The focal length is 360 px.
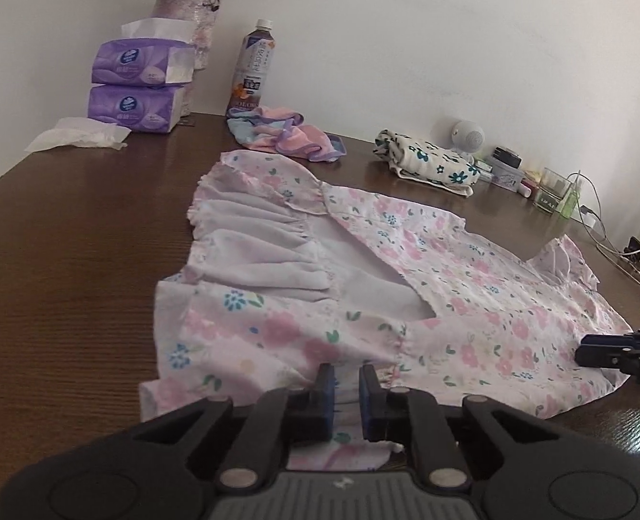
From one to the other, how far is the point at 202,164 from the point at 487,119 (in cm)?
75.8

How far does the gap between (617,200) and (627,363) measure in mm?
1384

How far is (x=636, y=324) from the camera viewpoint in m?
0.365

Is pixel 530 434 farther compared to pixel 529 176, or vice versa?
pixel 529 176

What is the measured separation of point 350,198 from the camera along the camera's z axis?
32.6cm

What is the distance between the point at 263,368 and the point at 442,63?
828mm

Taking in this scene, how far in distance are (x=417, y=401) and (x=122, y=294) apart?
173mm

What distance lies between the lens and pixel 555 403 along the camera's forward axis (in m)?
0.164

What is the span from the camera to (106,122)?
16.68 inches

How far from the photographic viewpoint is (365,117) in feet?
2.498

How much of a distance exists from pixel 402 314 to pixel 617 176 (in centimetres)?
141.2

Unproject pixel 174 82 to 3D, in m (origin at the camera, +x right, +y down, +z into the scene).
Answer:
(-0.209, -0.256, 0.433)

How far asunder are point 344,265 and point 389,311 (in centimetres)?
5.4

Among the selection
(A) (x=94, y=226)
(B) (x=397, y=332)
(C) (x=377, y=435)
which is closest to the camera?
(C) (x=377, y=435)

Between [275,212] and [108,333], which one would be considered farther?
[275,212]

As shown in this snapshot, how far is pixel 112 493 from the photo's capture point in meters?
0.047

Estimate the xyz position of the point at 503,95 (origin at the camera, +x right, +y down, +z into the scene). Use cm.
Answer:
(47.4, -44.9, 78.0)

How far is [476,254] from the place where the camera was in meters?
0.343

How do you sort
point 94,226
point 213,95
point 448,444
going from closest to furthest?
point 448,444
point 94,226
point 213,95

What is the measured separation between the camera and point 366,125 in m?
0.774

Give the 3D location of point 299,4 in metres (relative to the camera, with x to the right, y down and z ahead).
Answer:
(-0.051, -0.527, 0.590)

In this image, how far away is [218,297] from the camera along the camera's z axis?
0.158m

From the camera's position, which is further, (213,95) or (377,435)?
(213,95)
